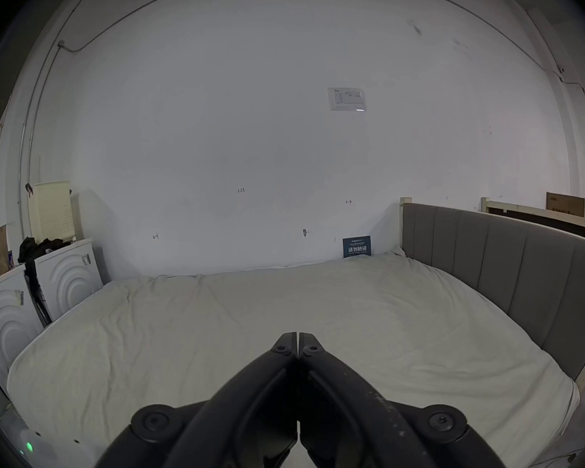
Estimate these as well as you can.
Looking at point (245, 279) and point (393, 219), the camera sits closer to point (245, 279).
